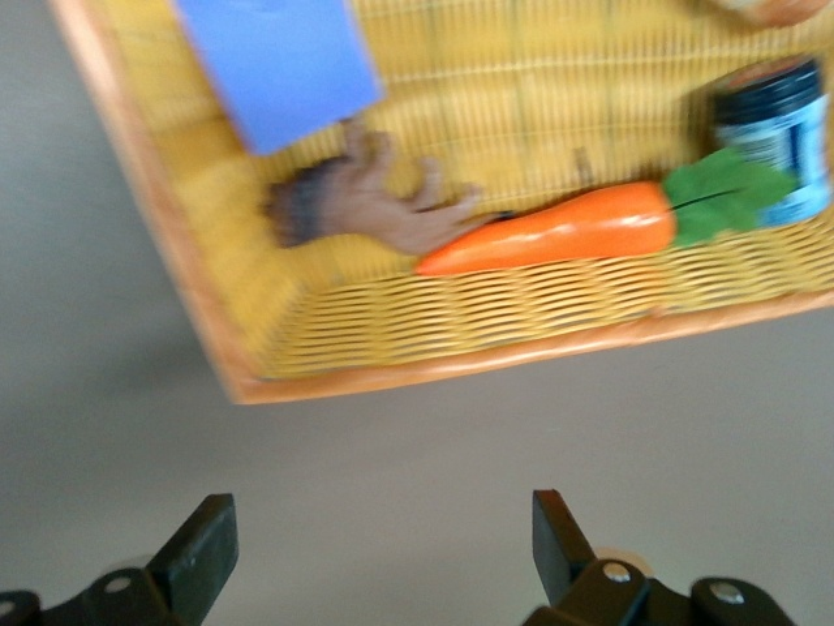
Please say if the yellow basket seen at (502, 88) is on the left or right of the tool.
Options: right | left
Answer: right
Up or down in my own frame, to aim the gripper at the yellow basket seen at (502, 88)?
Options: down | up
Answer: up
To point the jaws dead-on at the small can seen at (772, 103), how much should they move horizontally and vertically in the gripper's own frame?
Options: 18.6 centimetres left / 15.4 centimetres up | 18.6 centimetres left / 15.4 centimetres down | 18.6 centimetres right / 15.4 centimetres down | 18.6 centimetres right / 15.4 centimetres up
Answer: 18.6 centimetres right / 15.4 centimetres up
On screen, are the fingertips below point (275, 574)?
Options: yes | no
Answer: no
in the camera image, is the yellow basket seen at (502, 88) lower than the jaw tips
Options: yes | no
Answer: no
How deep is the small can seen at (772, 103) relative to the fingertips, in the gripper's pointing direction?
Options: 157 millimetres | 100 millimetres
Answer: 100 millimetres
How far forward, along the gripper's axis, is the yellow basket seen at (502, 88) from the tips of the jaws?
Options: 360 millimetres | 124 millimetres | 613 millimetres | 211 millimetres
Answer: 124 millimetres
